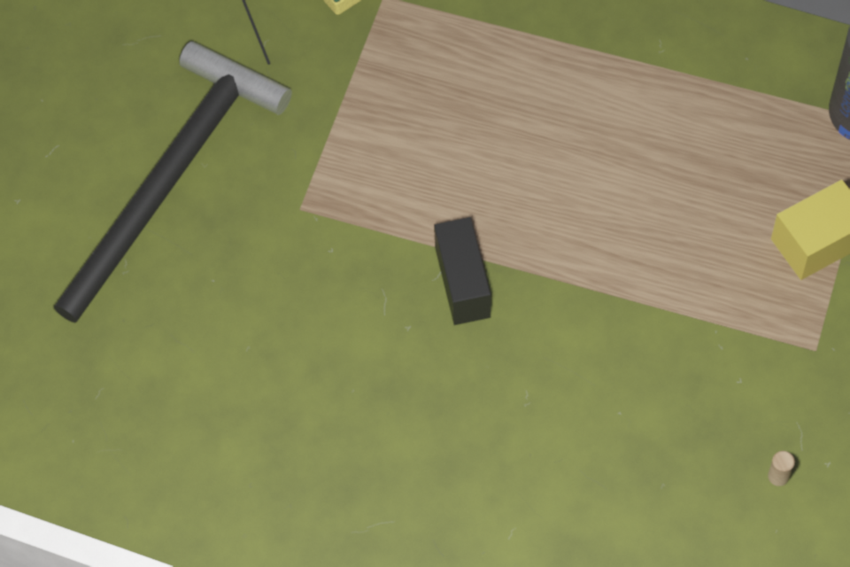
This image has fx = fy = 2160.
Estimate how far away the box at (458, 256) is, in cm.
194.8
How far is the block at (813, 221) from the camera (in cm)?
200.3
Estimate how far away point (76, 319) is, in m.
1.96
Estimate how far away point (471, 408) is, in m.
1.92
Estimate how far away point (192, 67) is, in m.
2.07
